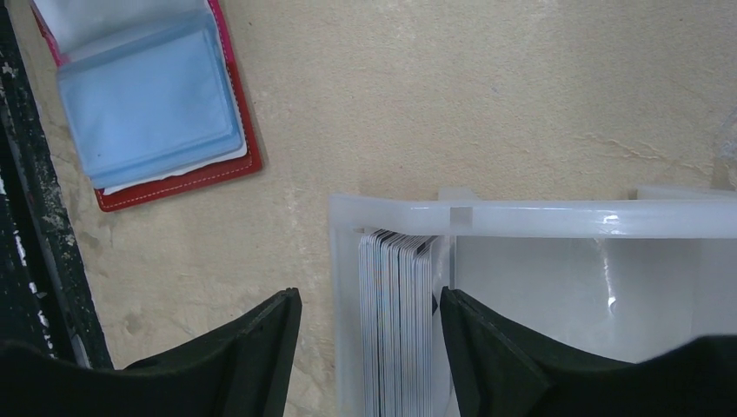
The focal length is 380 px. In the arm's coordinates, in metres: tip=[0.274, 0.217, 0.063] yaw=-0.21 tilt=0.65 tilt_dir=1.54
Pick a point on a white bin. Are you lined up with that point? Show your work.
White bin: pixel (610, 273)
Going straight down, the gripper lands at: (370, 280)
Error right in the picture: about 0.113 m
Error up in the picture: about -0.010 m
Picture right, in the arm's axes = (cos(yaw), sin(yaw)) = (cos(-0.21), sin(-0.21)) = (0.978, -0.208)
Picture up, in the arm's axes = (-sin(yaw), cos(yaw)) = (0.208, 0.978)
Move = error right * picture right + error up * picture up = 0.113 * (0.978, -0.208) + (-0.010) * (0.208, 0.978) = (0.108, -0.033) m
Goal = tip + move = (0.274, 0.217) + (0.108, -0.033) = (0.382, 0.184) m
Length of the move = sqrt(0.108^2 + (-0.033)^2) = 0.113 m
Lined up (within 0.02 m)? 0.113 >= 0.02, so no
